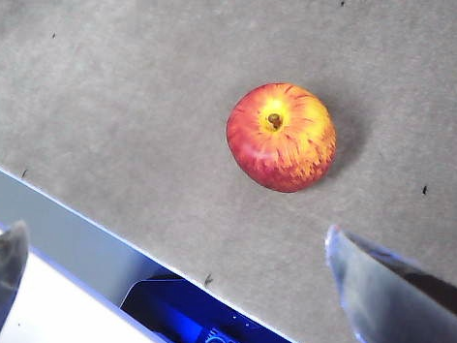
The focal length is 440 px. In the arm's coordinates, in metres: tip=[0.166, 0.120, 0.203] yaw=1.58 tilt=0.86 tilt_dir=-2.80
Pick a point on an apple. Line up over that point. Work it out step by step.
Apple: at (282, 136)
Spot straight below the gripper: (280, 302)
Gap right in the picture: about 0.020 m
Gap up in the picture: about 0.092 m
Picture right, in the arm's axes = (cos(yaw), sin(yaw)) = (cos(1.58), sin(1.58)) = (-0.009, 1.000)
Picture up, in the arm's axes = (-sin(yaw), cos(yaw)) = (-1.000, -0.009)
Move = gap right * picture right + gap up * picture up = 0.020 * (-0.009, 1.000) + 0.092 * (-1.000, -0.009) = (-0.092, 0.019) m
New position = tip + move = (0.166, 0.120) + (-0.092, 0.019) = (0.074, 0.139) m
Length of the move = sqrt((-0.092)^2 + 0.019^2) = 0.094 m
Already lined up (within 0.02 m)? 0.094 >= 0.02, so no
